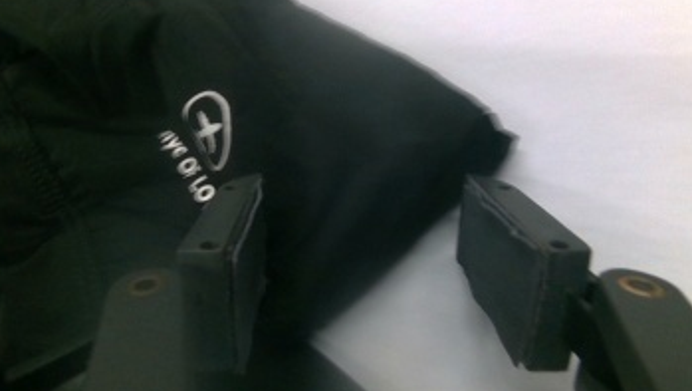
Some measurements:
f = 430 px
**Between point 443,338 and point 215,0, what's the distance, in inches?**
Straight line: 6 in.

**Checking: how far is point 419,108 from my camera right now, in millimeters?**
It's 117 mm away.

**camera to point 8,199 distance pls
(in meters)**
It's about 0.16 m away.

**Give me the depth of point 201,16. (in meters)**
0.15 m or so.

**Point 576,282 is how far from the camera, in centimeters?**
Its depth is about 7 cm.

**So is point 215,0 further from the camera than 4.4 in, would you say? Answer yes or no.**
Yes

